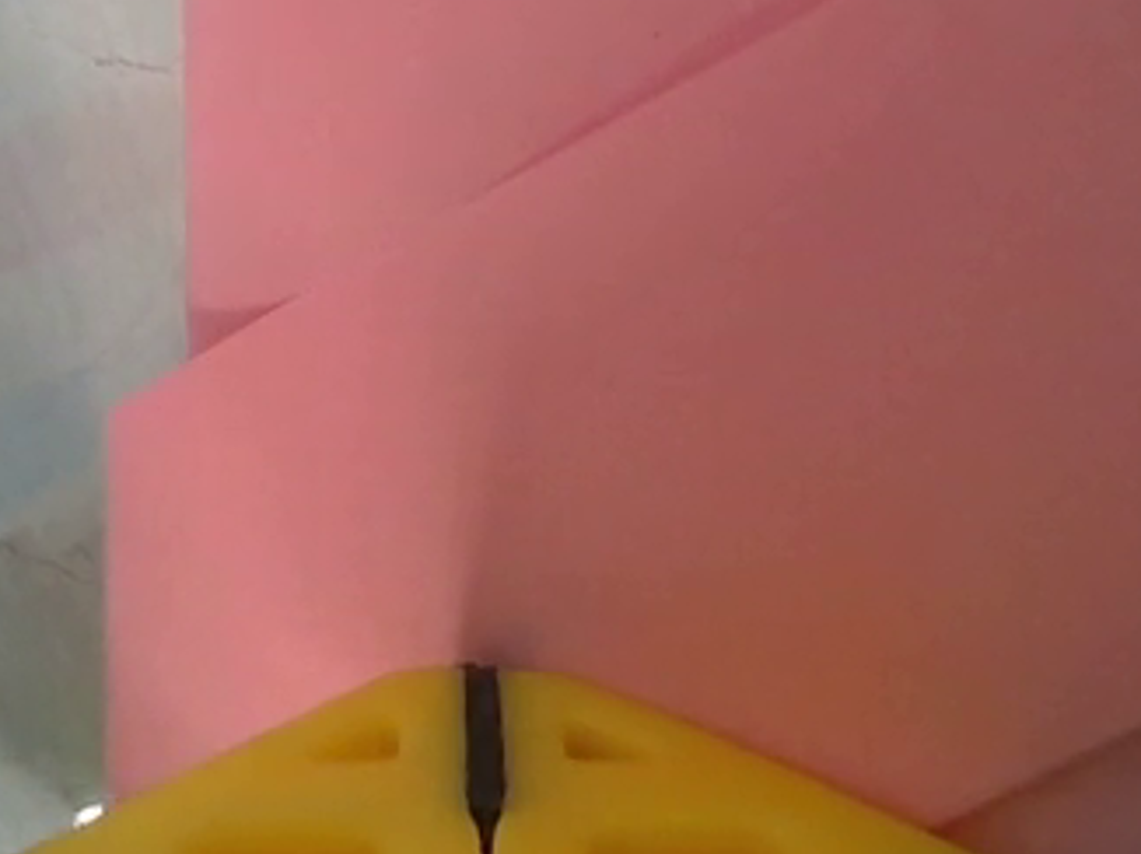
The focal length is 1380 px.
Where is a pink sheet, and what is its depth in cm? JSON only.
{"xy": [1090, 320], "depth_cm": 5.6}
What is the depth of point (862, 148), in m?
0.060
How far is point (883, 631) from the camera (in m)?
0.069
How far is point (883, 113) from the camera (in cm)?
5.9
